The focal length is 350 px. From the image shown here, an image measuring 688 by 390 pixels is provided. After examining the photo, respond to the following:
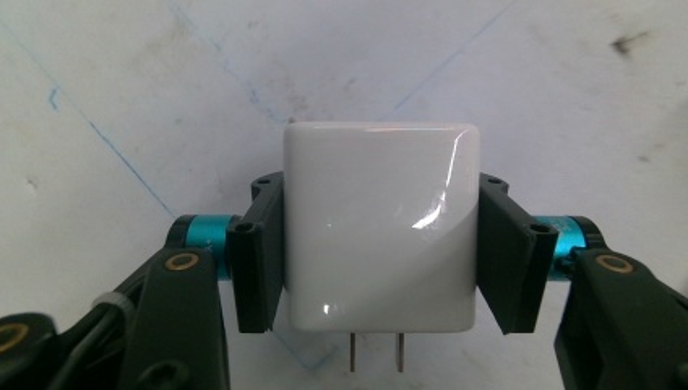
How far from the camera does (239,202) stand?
0.133 m

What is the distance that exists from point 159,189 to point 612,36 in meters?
0.182

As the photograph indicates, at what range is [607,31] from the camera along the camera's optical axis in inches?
5.22

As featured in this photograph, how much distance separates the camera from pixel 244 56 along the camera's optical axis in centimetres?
13.6

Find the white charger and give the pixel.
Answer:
(378,226)

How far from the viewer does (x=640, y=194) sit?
12.9 centimetres

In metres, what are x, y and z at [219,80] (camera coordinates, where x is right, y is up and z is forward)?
(-0.048, 0.044, 0.135)

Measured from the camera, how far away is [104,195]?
134 mm

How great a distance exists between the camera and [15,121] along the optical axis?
136mm

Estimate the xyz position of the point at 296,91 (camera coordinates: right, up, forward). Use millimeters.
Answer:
(-18, 39, 134)

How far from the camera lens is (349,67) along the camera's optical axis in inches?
5.28

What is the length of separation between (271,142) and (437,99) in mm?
65

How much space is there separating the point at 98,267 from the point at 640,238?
203 mm

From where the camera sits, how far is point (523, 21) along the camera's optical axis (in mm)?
134

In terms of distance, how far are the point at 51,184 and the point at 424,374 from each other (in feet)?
0.520
